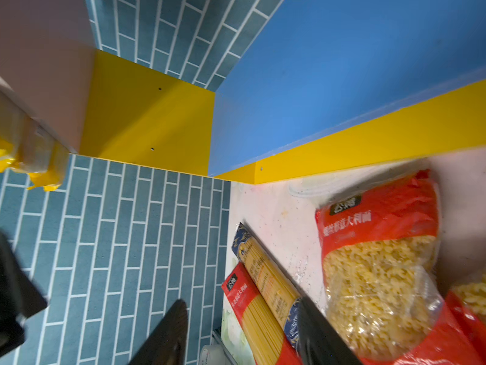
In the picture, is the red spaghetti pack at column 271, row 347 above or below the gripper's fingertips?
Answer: Below
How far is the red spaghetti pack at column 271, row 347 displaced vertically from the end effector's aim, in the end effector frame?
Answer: Down 33.3 cm
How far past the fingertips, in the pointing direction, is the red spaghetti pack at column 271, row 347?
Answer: About 15.8 cm
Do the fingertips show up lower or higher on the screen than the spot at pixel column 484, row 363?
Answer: Higher
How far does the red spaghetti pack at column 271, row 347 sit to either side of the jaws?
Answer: Right 6.4 cm
